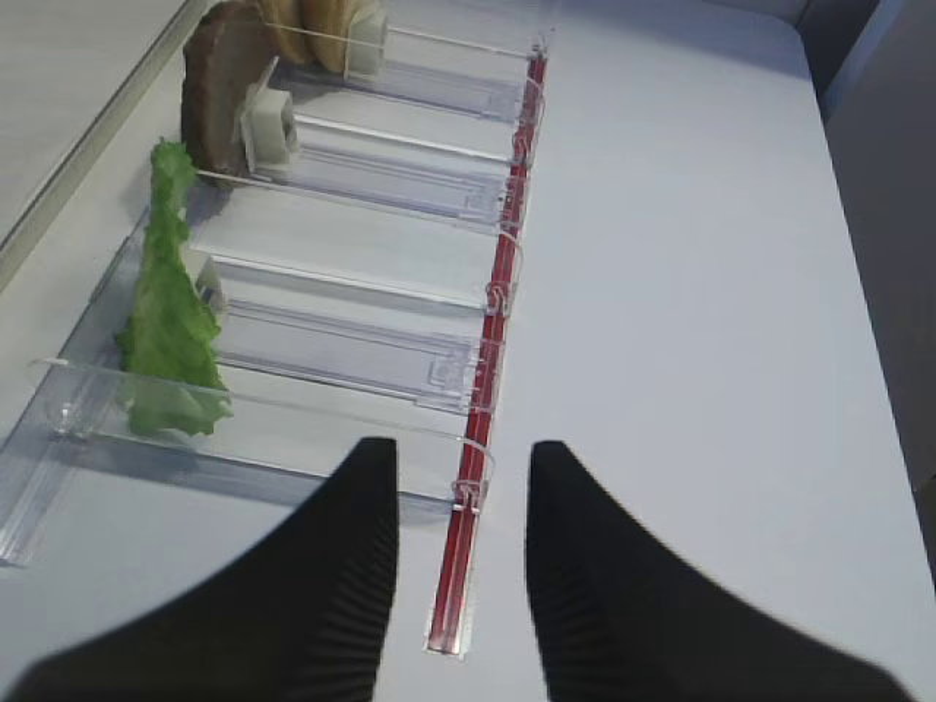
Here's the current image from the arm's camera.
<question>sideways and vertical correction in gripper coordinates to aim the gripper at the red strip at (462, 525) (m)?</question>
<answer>0.002 metres to the left, then 0.114 metres down.</answer>
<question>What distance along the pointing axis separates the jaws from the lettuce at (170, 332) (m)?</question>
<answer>0.135 metres.</answer>
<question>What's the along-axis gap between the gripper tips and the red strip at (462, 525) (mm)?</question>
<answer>137 millimetres.</answer>
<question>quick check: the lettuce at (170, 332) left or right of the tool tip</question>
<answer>Left.</answer>
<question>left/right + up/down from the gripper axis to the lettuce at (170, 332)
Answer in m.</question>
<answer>0.107 metres to the left, then 0.028 metres down.</answer>
